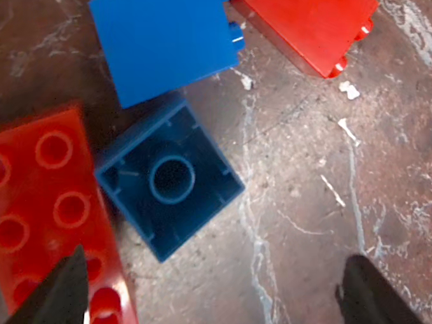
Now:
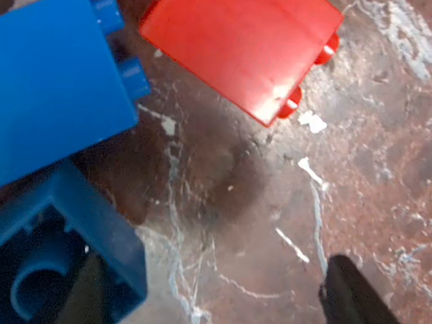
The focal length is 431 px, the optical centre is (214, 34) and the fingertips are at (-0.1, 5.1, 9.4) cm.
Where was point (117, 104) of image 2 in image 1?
[224, 48]
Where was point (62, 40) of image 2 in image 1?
[193, 0]
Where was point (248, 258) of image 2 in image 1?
[299, 197]
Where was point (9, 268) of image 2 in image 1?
[150, 156]
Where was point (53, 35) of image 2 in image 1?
out of view
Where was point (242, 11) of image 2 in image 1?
out of view
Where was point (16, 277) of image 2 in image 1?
[155, 163]
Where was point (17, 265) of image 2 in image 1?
[155, 155]
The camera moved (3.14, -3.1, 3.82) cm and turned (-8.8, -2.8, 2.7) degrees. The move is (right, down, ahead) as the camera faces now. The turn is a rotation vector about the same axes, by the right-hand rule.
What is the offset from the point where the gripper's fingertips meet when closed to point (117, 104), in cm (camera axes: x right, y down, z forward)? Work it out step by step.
Same point in image 1: (224, 48)
Lens distortion: small
Without the rotation = (224, 48) rotated by (8.8, 2.8, -2.7) degrees = (244, -19)
Parallax in x = 244 − 117 = 127 px
Pixels from centre = 244 − 214 = 30 px
Depth = (focal length × move right − pixels from centre × move ahead) ÷ parallax = (431 × 3.14 − 30 × 3.82) ÷ 127 = (1353.34 − 114.6) ÷ 127 = 1238.74 ÷ 127 = 9.8 cm
Right of the camera = (x − centre x) × depth ÷ focal length = (117 − 214) × 9.8 ÷ 431 = -2.2 cm
Down from the camera = (y − centre y) × depth ÷ focal length = (104 − 34) × 9.8 ÷ 431 = 1.6 cm
From the fingertips = (right, down, depth) − fingertips = (-2.2, 1.6, 9.8) − (-0.1, 5.1, 9.4) = (-2.1, -3.5, 0.4) cm
Would closing now pinch that exact spot? no
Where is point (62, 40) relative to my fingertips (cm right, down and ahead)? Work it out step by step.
Same point in image 1: (193, 0)
Lens distortion: small
Without the rotation = (193, 0) rotated by (8.8, 2.8, -2.7) degrees = (211, -67)
Parallax in x = 211 − 62 = 149 px
Pixels from centre = 211 − 214 = -3 px
Depth = (focal length × move right − pixels from centre × move ahead) ÷ parallax = (431 × 3.14 − (-3) × 3.82) ÷ 149 = (1353.34 − (-11.46)) ÷ 149 = 1364.8 ÷ 149 = 9.2 cm
Right of the camera = (x − centre x) × depth ÷ focal length = (62 − 214) × 9.2 ÷ 431 = -3.2 cm
Down from the camera = (y − centre y) × depth ÷ focal length = (40 − 34) × 9.2 ÷ 431 = 0.1 cm
From the fingertips = (right, down, depth) − fingertips = (-3.2, 0.1, 9.2) − (-0.1, 5.1, 9.4) = (-3.1, -5.0, -0.2) cm
Would closing now pinch that exact spot? no
